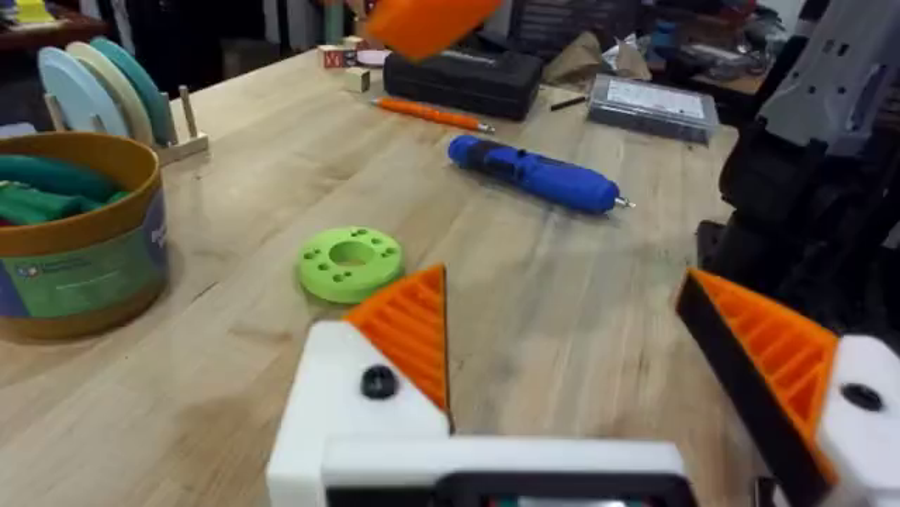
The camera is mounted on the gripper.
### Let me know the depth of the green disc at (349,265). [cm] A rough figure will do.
44 cm

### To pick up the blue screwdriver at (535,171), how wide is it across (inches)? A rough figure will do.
2 in

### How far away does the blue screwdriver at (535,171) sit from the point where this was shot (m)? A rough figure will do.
0.57 m

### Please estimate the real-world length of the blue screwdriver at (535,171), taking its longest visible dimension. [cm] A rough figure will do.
22 cm

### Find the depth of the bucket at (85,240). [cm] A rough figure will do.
31 cm

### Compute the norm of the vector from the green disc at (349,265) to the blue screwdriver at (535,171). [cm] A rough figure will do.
24 cm

